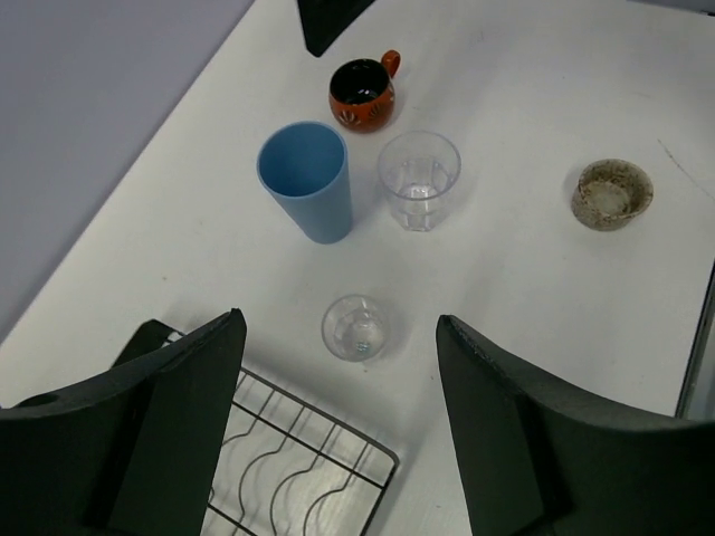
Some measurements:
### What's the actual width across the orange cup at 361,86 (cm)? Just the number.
8.2

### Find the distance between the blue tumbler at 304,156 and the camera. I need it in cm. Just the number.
45.9

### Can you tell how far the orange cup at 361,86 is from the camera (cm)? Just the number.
56.2

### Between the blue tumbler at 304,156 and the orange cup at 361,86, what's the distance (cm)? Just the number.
16.9

